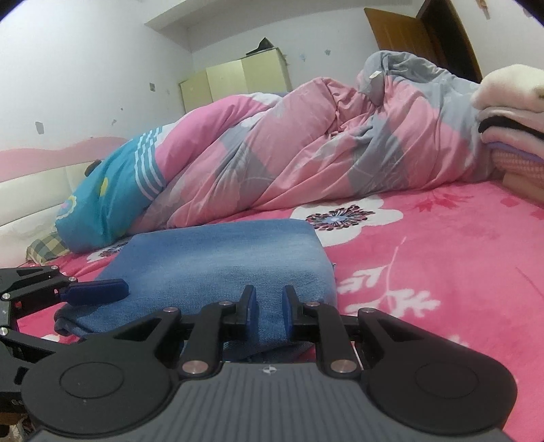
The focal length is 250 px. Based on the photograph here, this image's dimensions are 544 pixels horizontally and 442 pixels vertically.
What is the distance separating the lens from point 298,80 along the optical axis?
2.165 meters

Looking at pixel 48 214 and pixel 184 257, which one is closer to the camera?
pixel 184 257

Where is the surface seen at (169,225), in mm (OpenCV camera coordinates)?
(-271, -24, 668)

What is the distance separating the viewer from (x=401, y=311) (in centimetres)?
15.1

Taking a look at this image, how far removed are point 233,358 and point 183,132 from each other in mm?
659

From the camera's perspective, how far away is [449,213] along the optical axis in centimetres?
30.9

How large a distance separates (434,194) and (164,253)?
475mm

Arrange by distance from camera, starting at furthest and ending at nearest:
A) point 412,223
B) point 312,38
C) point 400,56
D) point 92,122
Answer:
point 312,38 → point 92,122 → point 400,56 → point 412,223

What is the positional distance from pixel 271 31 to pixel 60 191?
8.015 feet

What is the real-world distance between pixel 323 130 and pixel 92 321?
642mm

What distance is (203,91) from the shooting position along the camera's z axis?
6.618ft

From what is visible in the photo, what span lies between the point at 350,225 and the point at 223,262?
24.7 cm

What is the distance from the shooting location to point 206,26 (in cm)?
215.1

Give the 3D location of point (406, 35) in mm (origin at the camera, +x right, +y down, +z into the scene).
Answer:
(1271, -1830, 1557)

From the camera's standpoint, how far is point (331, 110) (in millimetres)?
630

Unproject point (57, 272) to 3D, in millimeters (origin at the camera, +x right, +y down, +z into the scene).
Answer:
(-181, 33, 162)

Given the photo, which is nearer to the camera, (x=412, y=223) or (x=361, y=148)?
(x=412, y=223)

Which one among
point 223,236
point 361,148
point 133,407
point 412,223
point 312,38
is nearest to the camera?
point 133,407

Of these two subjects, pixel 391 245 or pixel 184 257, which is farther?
pixel 391 245

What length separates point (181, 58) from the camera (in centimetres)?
211.9

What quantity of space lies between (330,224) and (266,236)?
0.636 feet

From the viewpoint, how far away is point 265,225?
26.9cm

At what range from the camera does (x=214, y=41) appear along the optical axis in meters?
2.201
